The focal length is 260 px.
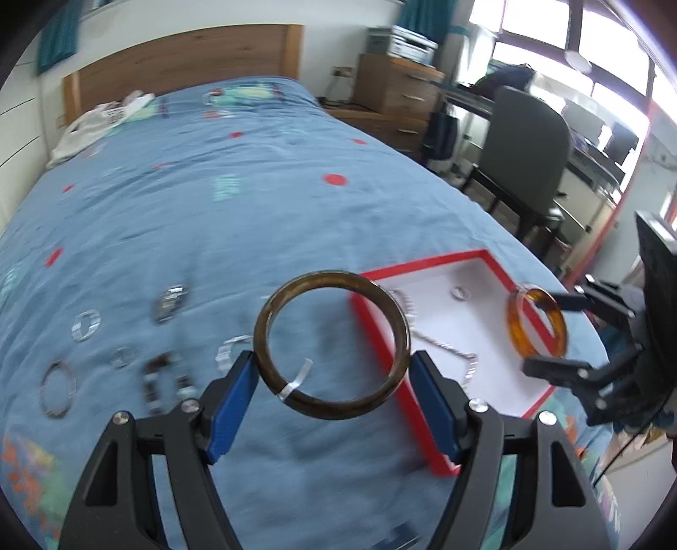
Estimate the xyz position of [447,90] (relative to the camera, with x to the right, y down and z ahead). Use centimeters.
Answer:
(64.1, -110.4, 106.6)

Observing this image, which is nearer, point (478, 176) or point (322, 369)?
point (322, 369)

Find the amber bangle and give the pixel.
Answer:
[513,334]

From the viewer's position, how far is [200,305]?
0.241m

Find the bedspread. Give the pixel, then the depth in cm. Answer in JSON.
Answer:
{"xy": [211, 211], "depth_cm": 34.8}

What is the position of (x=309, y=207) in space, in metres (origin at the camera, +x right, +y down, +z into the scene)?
(-0.040, -0.118, 0.383)

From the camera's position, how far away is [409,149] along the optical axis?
168.0cm

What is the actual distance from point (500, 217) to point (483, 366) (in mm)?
1728

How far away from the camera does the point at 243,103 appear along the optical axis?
902mm

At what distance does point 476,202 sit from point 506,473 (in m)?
1.877

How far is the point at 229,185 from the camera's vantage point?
0.408m

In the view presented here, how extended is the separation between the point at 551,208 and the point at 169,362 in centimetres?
136.8

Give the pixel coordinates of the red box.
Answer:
(423,430)

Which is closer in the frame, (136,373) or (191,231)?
(136,373)

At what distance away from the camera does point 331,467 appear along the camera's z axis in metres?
0.165

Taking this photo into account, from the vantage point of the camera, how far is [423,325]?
268 millimetres

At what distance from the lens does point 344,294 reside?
277mm

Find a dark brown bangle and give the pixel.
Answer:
[295,398]

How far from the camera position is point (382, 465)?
0.557 ft

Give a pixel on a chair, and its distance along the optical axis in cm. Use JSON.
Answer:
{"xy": [525, 143], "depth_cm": 68.6}

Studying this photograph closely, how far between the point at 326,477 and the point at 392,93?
5.955 ft

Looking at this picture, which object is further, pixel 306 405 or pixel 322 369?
pixel 322 369
